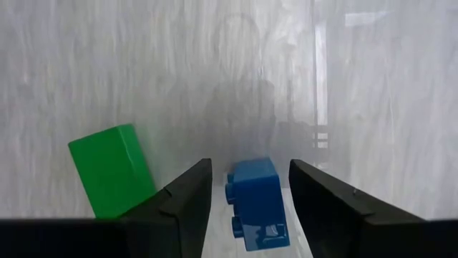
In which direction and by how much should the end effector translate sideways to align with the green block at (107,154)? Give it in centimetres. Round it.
left 7 centimetres
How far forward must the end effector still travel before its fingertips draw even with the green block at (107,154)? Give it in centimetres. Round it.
1 centimetre
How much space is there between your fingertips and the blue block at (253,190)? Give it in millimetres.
15 millimetres
